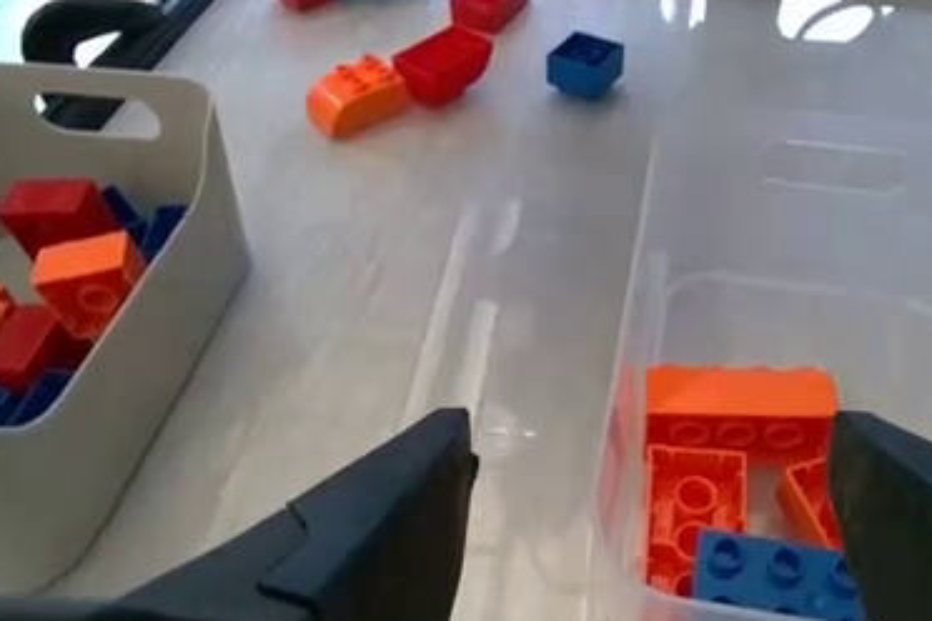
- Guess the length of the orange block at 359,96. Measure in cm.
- Around 5.2 cm
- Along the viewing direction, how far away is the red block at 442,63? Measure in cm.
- Around 44.3 cm
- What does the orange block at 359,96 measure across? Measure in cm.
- Around 3.7 cm
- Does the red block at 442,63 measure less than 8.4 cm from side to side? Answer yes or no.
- Yes
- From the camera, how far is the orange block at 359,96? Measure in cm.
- Around 42.7 cm
